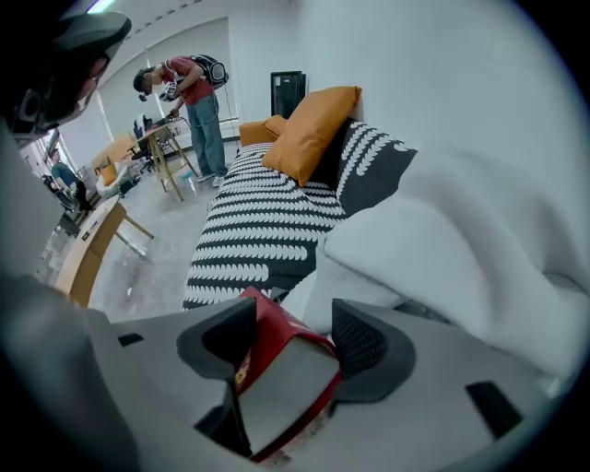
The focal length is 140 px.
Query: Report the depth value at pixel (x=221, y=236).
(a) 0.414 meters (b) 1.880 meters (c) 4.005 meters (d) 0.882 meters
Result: a
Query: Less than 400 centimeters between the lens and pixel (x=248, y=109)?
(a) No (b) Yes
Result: b
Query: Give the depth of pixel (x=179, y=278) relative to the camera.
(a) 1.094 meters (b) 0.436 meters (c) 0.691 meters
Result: c
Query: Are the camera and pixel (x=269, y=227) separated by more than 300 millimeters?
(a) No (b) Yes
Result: b
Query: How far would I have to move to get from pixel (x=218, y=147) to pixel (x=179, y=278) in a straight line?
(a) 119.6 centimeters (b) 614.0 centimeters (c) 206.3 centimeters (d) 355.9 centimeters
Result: a
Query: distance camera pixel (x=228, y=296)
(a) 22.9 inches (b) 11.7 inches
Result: b
